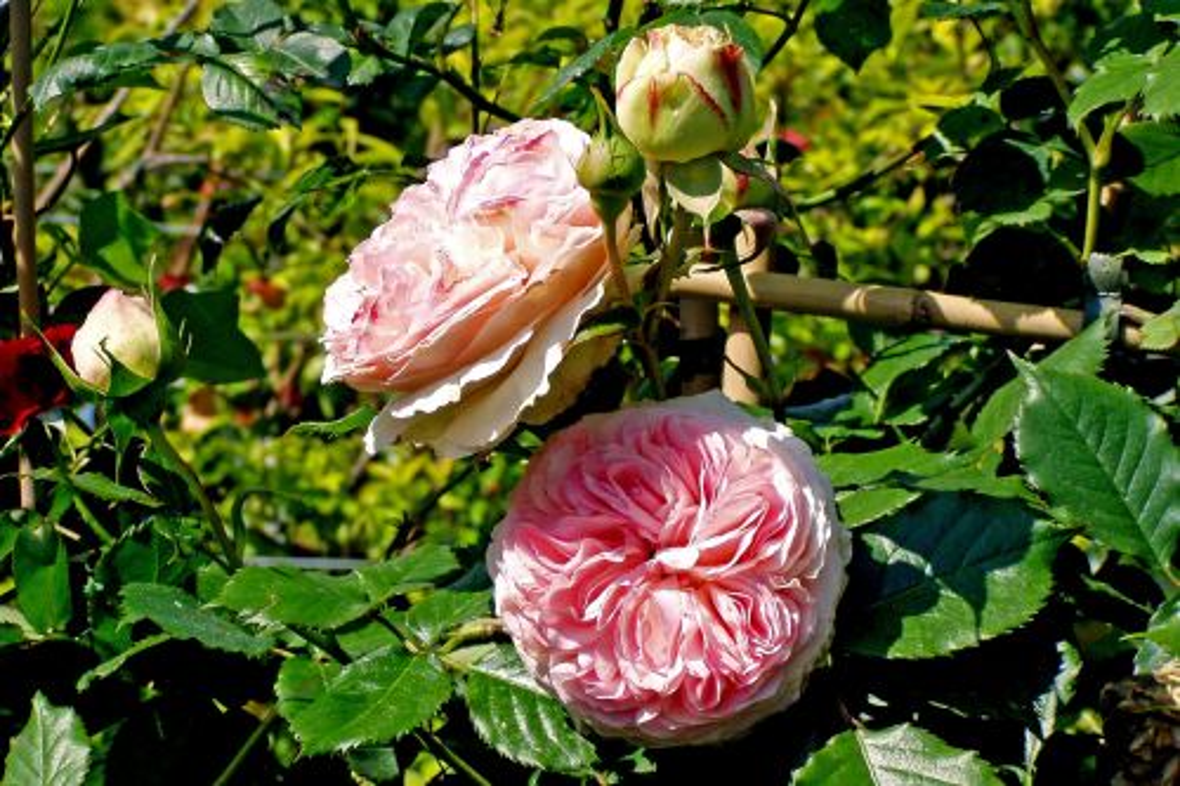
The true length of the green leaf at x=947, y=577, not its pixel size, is 0.06 metres.
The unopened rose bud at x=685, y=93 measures 0.04 metres across.
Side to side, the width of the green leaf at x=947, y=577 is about 0.04 metres.
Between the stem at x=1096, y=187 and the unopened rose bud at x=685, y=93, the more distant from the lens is the stem.
